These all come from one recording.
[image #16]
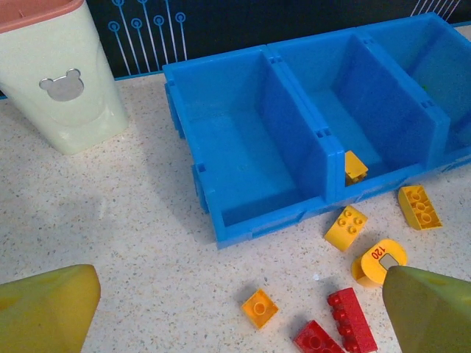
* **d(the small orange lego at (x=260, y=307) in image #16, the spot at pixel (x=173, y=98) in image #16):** 269 mm
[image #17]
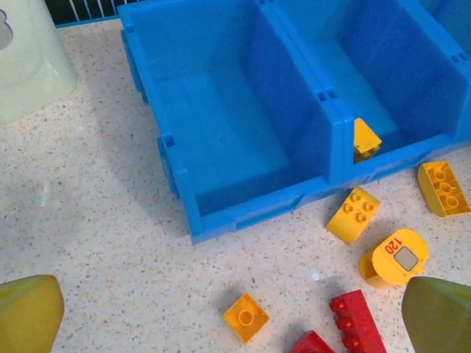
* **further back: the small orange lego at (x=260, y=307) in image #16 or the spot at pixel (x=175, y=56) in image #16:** the spot at pixel (x=175, y=56) in image #16
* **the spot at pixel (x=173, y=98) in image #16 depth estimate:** 356 mm
